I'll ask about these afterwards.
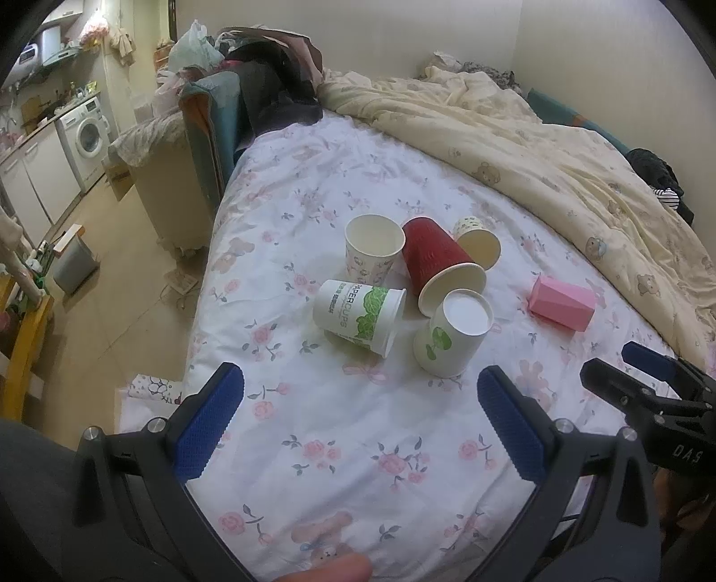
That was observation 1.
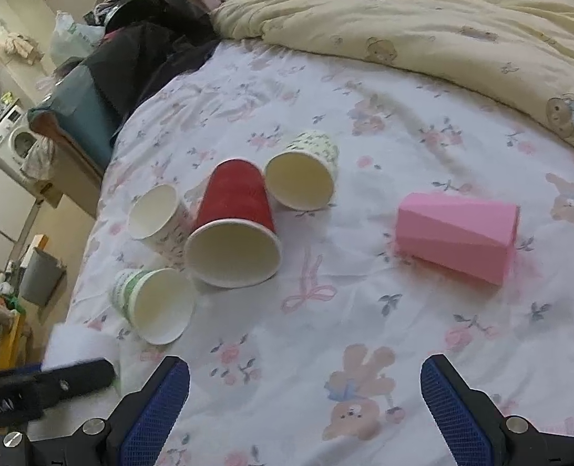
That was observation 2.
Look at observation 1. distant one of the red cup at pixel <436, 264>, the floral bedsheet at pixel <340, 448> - The red cup
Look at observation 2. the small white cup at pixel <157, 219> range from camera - 0.31m
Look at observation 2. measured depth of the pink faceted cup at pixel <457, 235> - 0.21m
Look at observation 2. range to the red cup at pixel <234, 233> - 0.27m
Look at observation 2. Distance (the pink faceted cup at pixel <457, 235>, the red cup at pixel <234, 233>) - 0.17m
